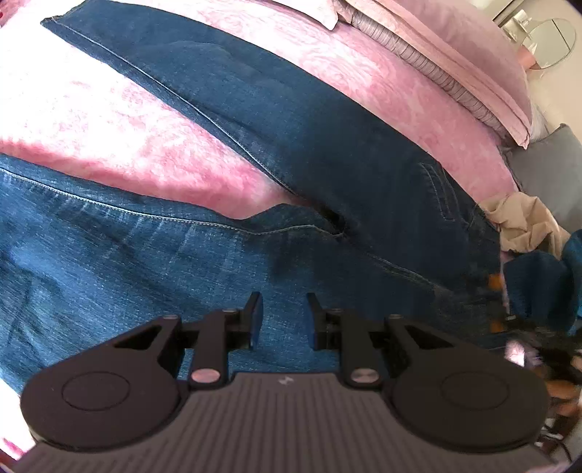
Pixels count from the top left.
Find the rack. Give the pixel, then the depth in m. not in view
